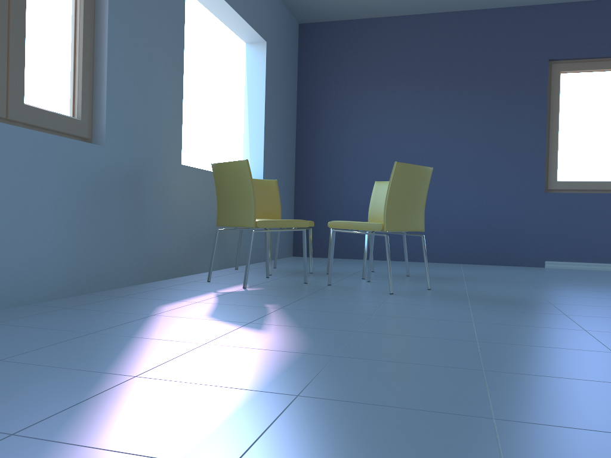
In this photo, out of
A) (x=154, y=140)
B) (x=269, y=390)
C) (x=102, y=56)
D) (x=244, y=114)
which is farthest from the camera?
(x=244, y=114)

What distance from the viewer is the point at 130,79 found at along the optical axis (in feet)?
9.15

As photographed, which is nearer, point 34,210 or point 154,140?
point 34,210

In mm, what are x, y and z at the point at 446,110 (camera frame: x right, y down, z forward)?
(1404, -1184, 5263)

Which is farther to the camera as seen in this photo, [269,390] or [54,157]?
[54,157]

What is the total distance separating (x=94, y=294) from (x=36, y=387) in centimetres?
143

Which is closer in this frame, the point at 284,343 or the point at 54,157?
the point at 284,343

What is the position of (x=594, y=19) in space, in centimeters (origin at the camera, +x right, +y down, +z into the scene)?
(268, -194, 490)

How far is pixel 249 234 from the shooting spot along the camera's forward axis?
14.6 feet

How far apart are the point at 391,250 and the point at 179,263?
2.66 m

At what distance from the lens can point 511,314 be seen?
2.23 m

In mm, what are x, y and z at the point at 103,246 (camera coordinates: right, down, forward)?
(-996, 87, 2608)

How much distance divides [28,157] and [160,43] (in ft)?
4.08

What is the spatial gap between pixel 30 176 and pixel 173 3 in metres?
1.57

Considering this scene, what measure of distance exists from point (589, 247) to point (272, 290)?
3.53 metres

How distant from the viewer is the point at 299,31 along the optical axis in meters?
5.67

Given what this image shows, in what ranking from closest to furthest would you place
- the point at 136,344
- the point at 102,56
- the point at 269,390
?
the point at 269,390 → the point at 136,344 → the point at 102,56

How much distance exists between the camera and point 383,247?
543 cm

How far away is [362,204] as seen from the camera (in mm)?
5494

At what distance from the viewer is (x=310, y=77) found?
5637 mm

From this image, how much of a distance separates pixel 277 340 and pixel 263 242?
3.20 metres

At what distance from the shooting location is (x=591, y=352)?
5.16 feet

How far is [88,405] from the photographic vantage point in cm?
102
